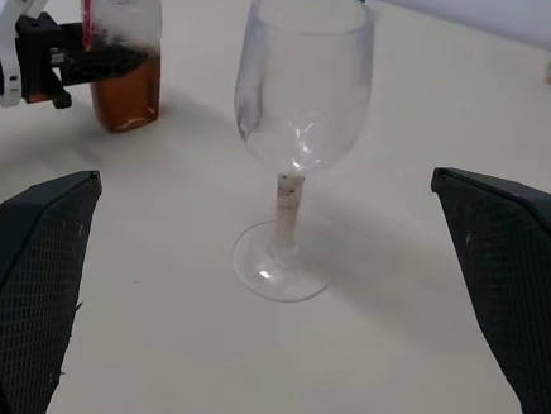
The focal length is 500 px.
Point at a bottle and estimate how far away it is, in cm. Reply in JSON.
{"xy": [120, 0], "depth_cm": 35.7}
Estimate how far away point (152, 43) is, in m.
0.397
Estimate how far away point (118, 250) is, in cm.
32.8
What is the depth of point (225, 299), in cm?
29.9
